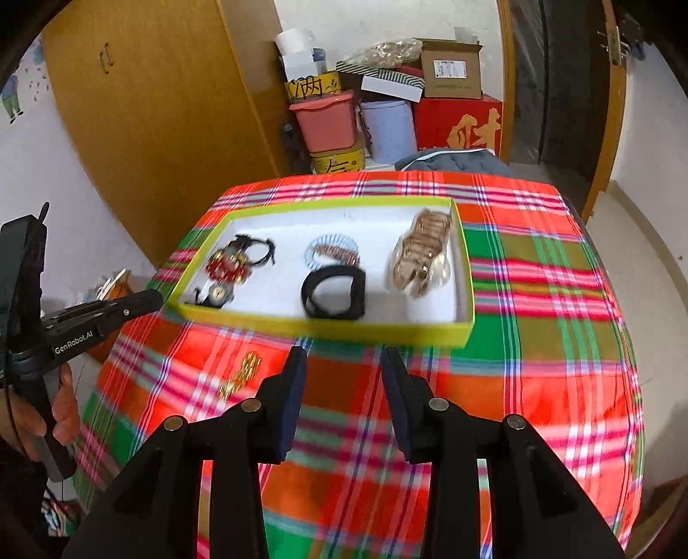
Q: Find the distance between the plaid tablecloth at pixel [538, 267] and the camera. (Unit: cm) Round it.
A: 21 centimetres or so.
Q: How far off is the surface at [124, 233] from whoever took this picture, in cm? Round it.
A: The depth is 88 centimetres.
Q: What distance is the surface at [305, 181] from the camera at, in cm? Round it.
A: About 39 centimetres from the camera.
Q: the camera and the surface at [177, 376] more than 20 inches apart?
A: no
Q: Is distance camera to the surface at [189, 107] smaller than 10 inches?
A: no
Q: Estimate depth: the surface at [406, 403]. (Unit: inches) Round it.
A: That's 3 inches.
